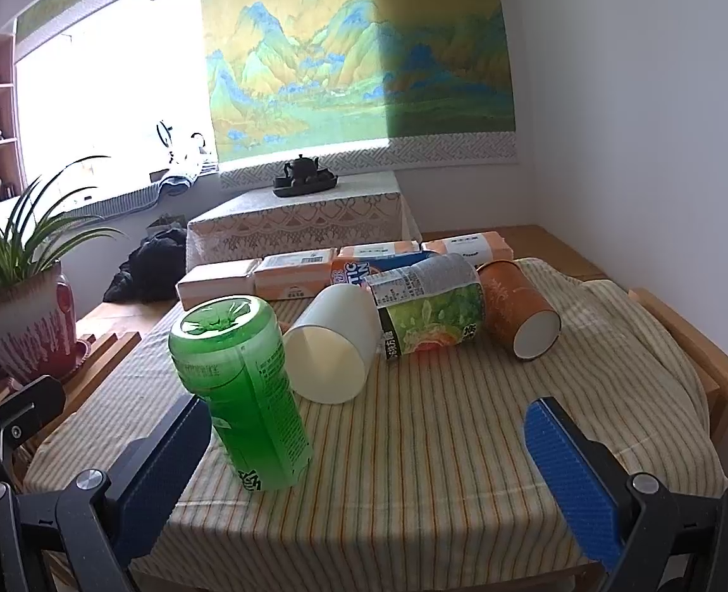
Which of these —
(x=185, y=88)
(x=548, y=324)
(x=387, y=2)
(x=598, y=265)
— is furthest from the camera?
(x=185, y=88)

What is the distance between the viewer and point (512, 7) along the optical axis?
1.38 m

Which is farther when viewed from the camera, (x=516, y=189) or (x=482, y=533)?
(x=516, y=189)

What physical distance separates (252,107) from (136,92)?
100.8 cm

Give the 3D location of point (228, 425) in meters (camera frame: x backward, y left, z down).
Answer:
(-0.205, 0.077, 0.074)

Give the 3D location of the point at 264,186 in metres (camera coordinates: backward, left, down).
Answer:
(-1.807, 0.483, -0.528)

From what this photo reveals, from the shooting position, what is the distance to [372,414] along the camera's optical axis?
11.67 inches

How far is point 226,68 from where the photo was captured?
1.57m

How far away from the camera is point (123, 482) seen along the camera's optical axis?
0.220 feet

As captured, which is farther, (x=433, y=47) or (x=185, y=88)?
(x=185, y=88)

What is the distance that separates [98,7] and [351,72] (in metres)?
1.59

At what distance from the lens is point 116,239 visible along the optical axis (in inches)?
76.46

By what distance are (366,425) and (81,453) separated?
0.26 metres

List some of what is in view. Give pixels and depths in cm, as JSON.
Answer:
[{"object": "orange cup", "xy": [516, 306], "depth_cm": 32.0}, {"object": "labelled bottle", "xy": [427, 306], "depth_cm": 32.8}, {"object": "green bottle", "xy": [244, 391], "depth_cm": 19.8}, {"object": "counter", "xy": [427, 468], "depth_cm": 23.8}]

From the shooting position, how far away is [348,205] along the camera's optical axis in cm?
114.6

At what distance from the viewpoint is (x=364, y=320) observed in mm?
317

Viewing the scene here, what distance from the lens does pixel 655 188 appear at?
0.84 metres

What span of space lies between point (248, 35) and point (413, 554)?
6.533 ft
